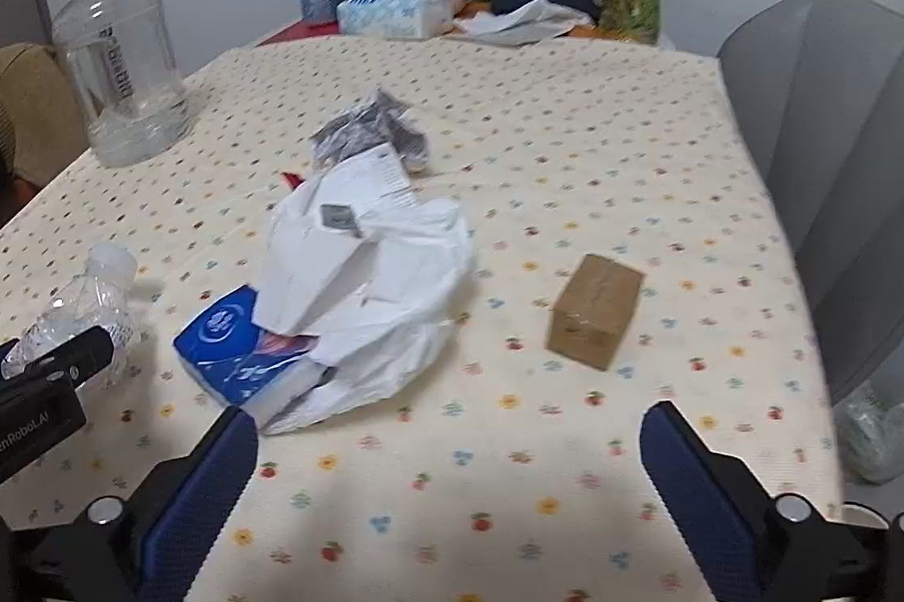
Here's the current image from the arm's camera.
Consider two claims. First: the blue tissue pack is farther from the lens than the foil wad. Second: the foil wad is farther from the lens than the blue tissue pack. Which one is wrong, the second claim or the first claim?
the first claim
If the image is revealed gradually from the bottom up, which of the blue tissue pack or the foil wad appears last?
the foil wad
